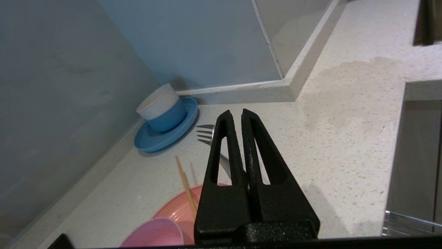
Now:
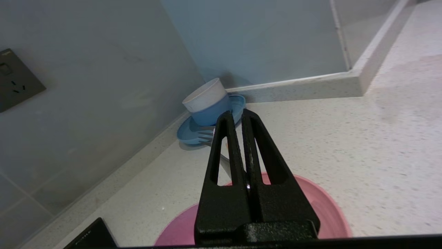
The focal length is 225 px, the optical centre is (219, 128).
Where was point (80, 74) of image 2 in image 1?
[21, 92]
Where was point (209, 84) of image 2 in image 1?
[160, 91]
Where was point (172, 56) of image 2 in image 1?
[122, 61]
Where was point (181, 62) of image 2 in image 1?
[132, 67]
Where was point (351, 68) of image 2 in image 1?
[283, 77]
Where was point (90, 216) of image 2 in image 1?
[53, 233]
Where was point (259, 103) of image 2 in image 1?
[210, 105]
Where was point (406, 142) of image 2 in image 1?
[319, 149]
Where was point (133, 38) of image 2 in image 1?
[77, 48]
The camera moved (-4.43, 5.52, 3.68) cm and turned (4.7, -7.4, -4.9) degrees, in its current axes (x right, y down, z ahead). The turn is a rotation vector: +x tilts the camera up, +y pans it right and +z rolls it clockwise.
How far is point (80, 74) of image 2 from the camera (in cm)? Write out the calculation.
In image 1: (21, 92)
Lens distortion: small
Without the rotation = (21, 92) rotated by (-4.7, 7.4, 4.9) degrees = (72, 99)
Shift in y = 99 − 74 = 25 px
Pixels from centre = 99 − 128 = -29 px
Depth = (focal length × move down − pixels from centre × move ahead) ÷ shift = (225 × 5.52 − (-29) × 3.68) ÷ 25 = (1242 − (-106.72)) ÷ 25 = 1348.72 ÷ 25 = 53.9 cm
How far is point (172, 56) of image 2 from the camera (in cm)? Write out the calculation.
In image 1: (122, 61)
Lens distortion: small
Without the rotation = (122, 61) rotated by (-4.7, 7.4, 4.9) degrees = (161, 77)
Shift in y = 77 − 56 = 21 px
Pixels from centre = 77 − 128 = -51 px
Depth = (focal length × move down − pixels from centre × move ahead) ÷ shift = (225 × 5.52 − (-51) × 3.68) ÷ 21 = (1242 − (-187.68)) ÷ 21 = 1429.68 ÷ 21 = 68.1 cm
